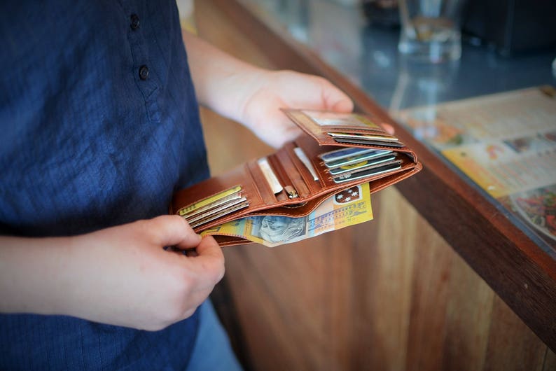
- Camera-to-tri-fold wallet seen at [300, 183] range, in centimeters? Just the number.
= 67.9
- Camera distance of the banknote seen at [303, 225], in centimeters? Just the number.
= 66.0
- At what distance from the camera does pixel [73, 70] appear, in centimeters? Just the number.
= 58.4
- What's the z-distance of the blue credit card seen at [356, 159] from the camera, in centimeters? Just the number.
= 66.6
